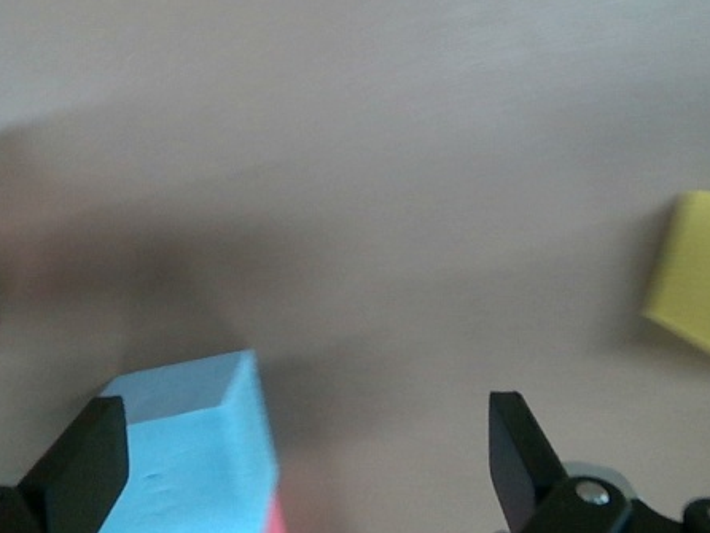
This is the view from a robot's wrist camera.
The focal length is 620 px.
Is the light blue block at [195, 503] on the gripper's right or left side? It's left for the light blue block at [195, 503].
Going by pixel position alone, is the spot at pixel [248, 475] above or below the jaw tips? In the 2D image, the spot at pixel [248, 475] is below the jaw tips.
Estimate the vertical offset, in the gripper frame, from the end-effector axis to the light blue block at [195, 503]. Go 0.059 metres down.
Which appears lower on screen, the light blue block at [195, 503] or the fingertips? The light blue block at [195, 503] is lower in the image.
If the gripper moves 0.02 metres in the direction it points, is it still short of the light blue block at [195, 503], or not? yes
